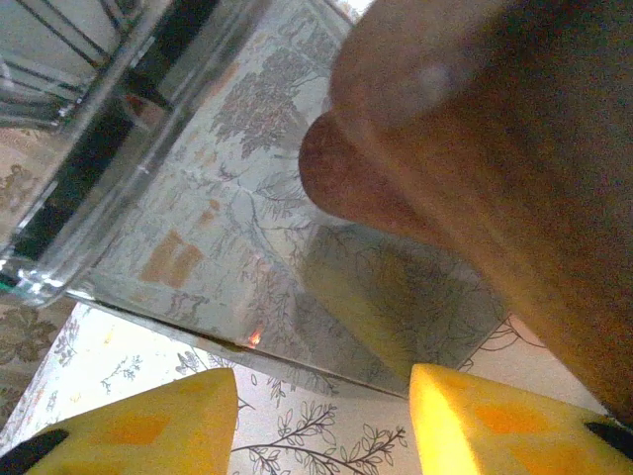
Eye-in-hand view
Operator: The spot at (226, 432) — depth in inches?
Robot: About 3.3 inches
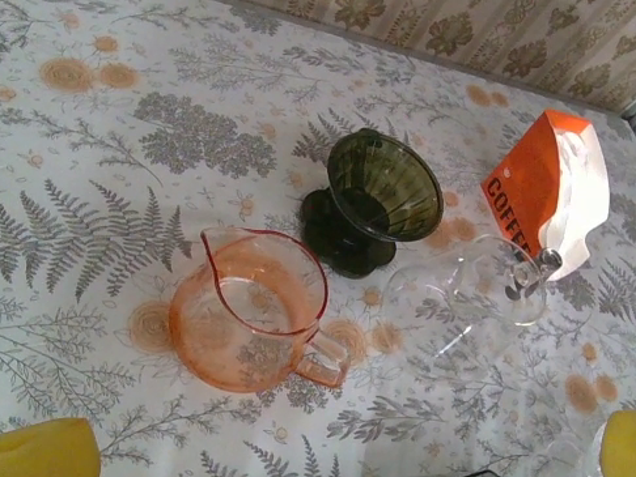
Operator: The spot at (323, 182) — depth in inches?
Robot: About 19.7 inches
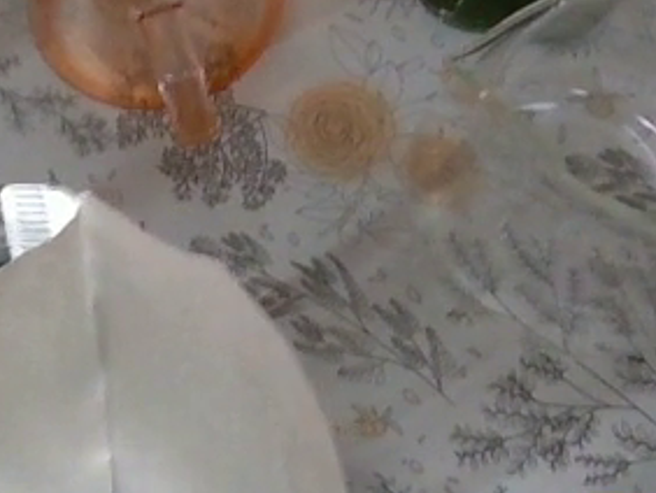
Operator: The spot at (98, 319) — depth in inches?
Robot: About 6.3 inches
